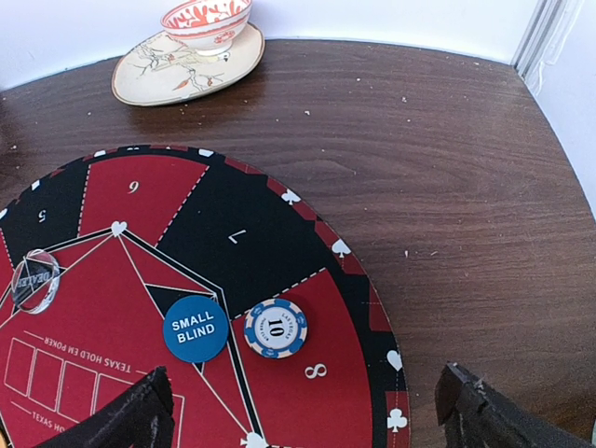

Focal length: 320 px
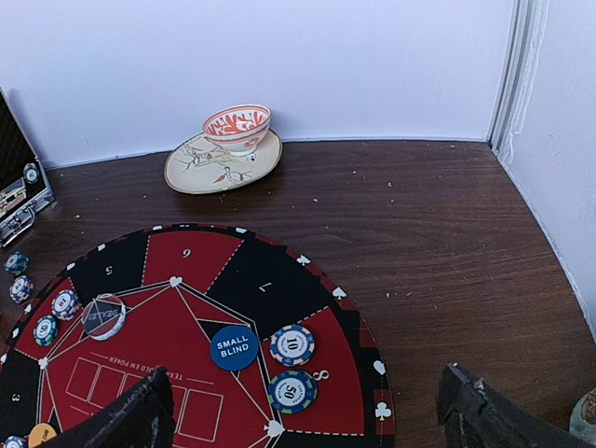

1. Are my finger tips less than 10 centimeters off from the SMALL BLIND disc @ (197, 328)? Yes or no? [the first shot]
No
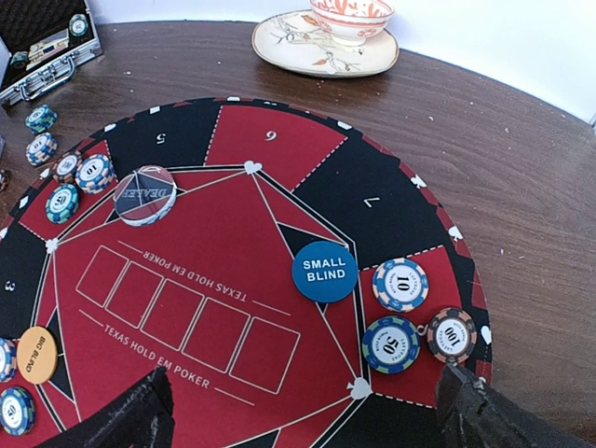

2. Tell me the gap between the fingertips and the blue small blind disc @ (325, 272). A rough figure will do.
Approximately 14 centimeters
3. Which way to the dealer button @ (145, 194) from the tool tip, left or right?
Left
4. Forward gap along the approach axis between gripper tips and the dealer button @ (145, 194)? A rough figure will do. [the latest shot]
Approximately 18 centimeters
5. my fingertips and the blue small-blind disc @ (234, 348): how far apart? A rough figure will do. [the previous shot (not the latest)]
Approximately 21 centimeters
